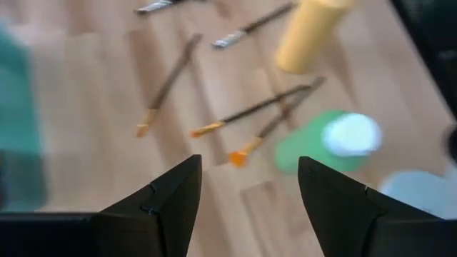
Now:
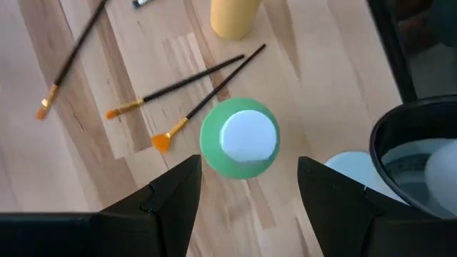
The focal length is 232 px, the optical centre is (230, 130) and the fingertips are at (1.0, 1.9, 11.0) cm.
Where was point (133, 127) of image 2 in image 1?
[214, 145]
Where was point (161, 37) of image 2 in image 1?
[236, 72]
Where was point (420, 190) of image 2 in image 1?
out of view
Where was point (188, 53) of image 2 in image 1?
[258, 84]
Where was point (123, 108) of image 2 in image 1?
[206, 129]
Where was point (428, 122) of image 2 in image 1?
out of view
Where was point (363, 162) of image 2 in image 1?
[425, 181]
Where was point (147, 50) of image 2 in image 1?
[225, 82]
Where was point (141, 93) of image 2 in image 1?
[221, 117]
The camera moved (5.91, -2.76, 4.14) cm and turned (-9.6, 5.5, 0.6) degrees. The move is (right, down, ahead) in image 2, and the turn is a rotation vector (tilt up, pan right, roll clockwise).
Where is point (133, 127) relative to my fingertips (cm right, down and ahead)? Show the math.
Match in image 1: (214, 145)
Lens distortion: small
With the camera's turn undone = (214, 145) rotated by (9.6, -5.5, -0.6) degrees = (191, 106)
Disparity in x = 191 - 133 = 58 px
Pixels from centre = 191 - 230 = -39 px
Depth = (focal length × move right - pixels from centre × move ahead) / disparity = (232 × 5.91 - (-39) × 4.14) / 58 = (1371.12 - (-161.46)) / 58 = 1532.58 / 58 = 26.4 cm
Right of the camera = (x - centre x) × depth / focal length = (133 - 230) × 26.4 / 232 = -11.0 cm
Down from the camera = (y - centre y) × depth / focal length = (127 - 130) × 26.4 / 232 = -0.3 cm
From the fingertips = (right, down, depth) - fingertips = (-11.0, -0.3, 26.4) - (1.0, 1.9, 11.0) = (-12.0, -2.2, 15.4) cm
Is that point where the fingertips would close? no
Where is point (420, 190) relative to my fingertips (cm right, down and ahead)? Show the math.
Match in image 1: out of view, so can't triangulate
Depth ≈ 15.8 cm
Right of the camera ≈ 13.2 cm
Down from the camera ≈ 4.2 cm
From the fingertips = (right, down, depth) - fingertips = (13.2, 4.2, 15.8) - (1.0, 1.9, 11.0) = (12.2, 2.3, 4.8) cm
Is that point where the fingertips would close? no
